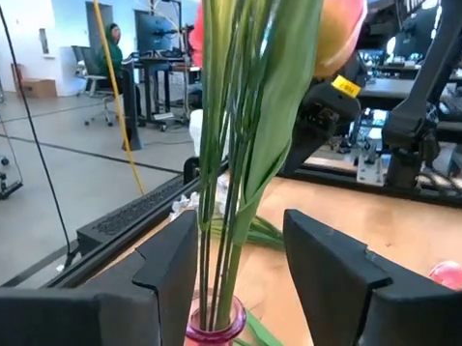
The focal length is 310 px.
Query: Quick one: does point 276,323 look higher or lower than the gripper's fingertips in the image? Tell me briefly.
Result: In the image, point 276,323 appears lower than the gripper's fingertips.
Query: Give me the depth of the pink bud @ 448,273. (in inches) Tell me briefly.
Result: Looks like 14.6 inches.
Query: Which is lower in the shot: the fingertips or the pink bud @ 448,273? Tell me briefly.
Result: The pink bud @ 448,273 is lower in the shot.
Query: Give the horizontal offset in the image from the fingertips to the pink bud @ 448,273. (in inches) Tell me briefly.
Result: 10.7 inches right to line up with the pink bud @ 448,273.
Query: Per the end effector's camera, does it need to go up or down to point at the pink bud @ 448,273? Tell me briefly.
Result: The gripper should go down.
